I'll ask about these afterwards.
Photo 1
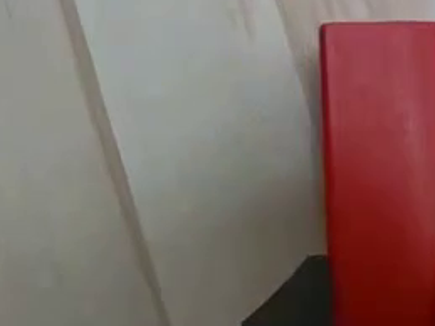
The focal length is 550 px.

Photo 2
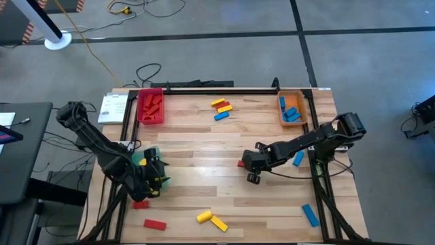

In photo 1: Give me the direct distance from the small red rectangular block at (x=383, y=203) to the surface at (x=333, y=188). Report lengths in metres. The distance is about 0.01 metres.
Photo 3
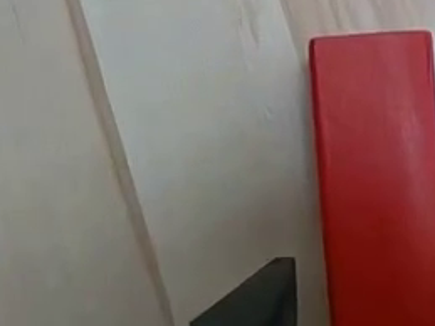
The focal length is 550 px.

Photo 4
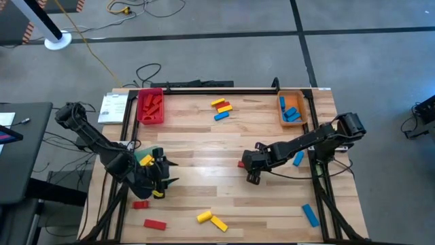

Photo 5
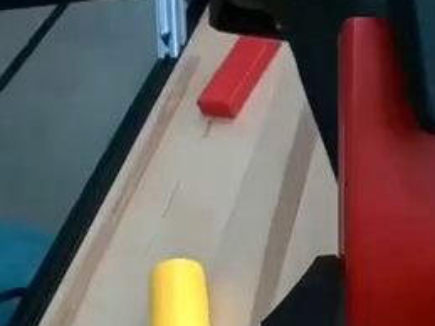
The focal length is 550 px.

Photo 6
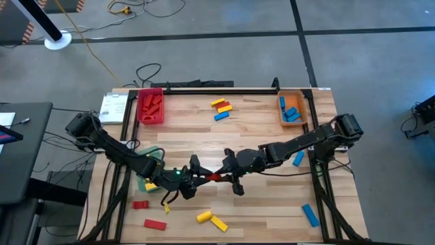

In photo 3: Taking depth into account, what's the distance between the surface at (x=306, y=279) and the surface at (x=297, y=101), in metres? Just about 0.04 metres.
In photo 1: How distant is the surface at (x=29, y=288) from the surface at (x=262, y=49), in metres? 0.07 metres or so.
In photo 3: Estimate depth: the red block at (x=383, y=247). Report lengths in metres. 0.10 metres, roughly.
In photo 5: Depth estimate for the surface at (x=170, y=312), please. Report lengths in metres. I'd estimate 0.28 metres.
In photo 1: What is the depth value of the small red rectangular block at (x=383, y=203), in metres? It's roughly 0.09 metres from the lens.
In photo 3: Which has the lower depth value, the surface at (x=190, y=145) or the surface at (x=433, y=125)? The surface at (x=433, y=125), it seems.
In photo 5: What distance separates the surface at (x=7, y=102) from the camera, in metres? About 2.17 metres.
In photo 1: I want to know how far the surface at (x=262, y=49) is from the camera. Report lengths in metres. 0.12 metres or so.
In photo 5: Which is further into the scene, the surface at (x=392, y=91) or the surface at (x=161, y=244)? The surface at (x=161, y=244) is more distant.
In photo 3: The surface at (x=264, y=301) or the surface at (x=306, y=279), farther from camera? The surface at (x=306, y=279) is more distant.
